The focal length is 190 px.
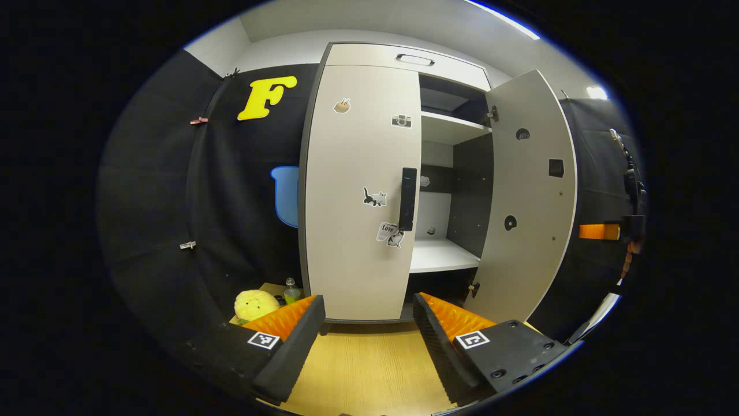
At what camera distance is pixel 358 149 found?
372mm

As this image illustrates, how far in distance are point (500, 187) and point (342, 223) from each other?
418 millimetres

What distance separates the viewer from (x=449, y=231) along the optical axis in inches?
28.01

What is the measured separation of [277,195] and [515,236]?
840 mm

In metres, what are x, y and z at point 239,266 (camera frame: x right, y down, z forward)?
(-0.657, 0.321, 0.736)

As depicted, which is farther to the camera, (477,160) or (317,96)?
(477,160)

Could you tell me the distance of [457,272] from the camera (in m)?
0.687

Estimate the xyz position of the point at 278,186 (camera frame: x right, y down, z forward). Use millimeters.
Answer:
(-380, -116, 708)

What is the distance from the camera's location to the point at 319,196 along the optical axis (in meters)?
0.381

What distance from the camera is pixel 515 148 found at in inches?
12.39

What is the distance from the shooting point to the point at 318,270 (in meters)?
0.412

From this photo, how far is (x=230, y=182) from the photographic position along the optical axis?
659 mm

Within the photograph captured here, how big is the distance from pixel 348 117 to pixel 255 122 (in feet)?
1.936

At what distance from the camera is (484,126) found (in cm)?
41.2

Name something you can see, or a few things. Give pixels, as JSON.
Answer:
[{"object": "shoe cabinet", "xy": [404, 58]}]

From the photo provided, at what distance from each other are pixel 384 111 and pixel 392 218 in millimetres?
278

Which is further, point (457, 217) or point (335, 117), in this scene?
point (457, 217)

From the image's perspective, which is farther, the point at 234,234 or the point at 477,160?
the point at 234,234
